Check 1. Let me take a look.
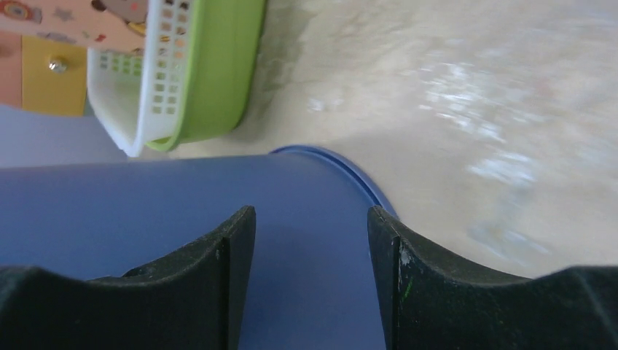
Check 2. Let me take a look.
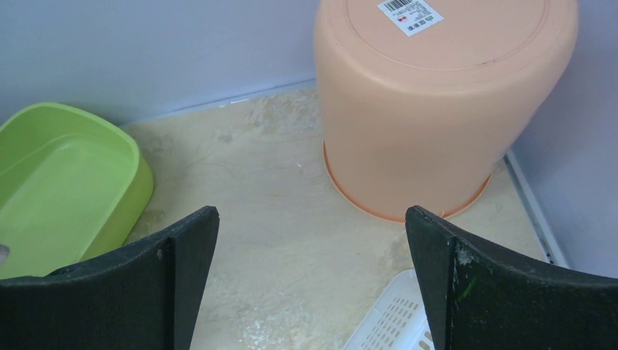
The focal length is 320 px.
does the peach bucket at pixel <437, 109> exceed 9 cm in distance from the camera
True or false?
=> true
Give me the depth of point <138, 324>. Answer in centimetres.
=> 8.2
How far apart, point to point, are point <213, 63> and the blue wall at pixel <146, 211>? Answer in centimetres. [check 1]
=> 17.3
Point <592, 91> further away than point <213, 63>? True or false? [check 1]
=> false
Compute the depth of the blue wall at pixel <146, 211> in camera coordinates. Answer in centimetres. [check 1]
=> 15.6
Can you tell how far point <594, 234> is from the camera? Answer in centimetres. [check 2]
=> 36.8
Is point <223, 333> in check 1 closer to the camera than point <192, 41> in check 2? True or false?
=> true
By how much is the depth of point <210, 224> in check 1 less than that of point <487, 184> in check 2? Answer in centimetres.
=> 26.5
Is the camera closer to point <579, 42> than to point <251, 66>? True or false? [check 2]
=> true
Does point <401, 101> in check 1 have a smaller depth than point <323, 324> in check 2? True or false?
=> true
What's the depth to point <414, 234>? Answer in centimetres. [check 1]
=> 10.6
